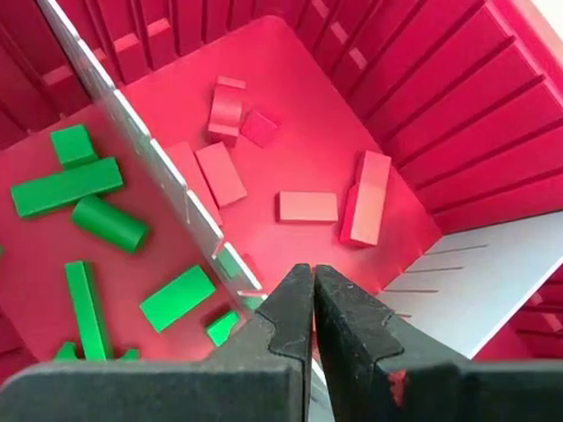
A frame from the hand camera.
From the camera's spot, on which side of the red blocks seen at column 309, row 208 should I tell someone to look for the green blocks seen at column 75, row 186, left or right?
(A) left (B) right
Answer: A
In a horizontally mirrored copy of this shot, the green blocks seen at column 75, row 186 sits on which side of the red blocks seen at column 309, row 208, right or left?
(A) right (B) left
Answer: A
